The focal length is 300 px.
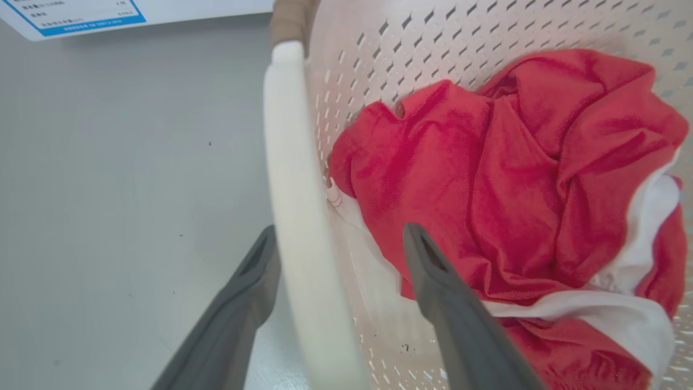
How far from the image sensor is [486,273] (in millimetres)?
183

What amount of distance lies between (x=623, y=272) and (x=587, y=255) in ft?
0.059

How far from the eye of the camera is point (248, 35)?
23.7cm

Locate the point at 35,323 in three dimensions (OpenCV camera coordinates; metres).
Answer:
(-0.203, 0.084, 0.182)

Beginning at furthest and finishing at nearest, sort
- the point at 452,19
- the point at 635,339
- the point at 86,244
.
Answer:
the point at 86,244 → the point at 452,19 → the point at 635,339

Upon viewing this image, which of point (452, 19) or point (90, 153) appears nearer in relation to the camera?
point (452, 19)

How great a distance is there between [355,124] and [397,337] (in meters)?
0.148

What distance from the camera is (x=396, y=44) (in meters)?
0.167

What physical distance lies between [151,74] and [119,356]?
19.7 cm

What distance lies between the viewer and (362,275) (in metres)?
0.208

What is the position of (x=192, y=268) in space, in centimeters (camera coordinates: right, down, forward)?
(-10.5, 5.0, 20.1)

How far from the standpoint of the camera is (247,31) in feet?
0.778

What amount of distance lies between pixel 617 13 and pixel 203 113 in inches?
11.13

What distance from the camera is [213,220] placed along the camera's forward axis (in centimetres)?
20.9

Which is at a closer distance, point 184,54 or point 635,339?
point 635,339

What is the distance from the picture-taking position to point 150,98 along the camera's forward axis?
21.8 centimetres

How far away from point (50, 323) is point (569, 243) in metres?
0.326

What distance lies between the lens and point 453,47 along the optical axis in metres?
0.184

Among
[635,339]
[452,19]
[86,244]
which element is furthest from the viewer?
[86,244]

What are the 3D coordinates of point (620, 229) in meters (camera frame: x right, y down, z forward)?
(0.144, 0.018, 0.152)

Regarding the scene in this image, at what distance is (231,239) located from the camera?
209mm

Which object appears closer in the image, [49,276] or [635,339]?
[635,339]

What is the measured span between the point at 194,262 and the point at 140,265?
0.035m
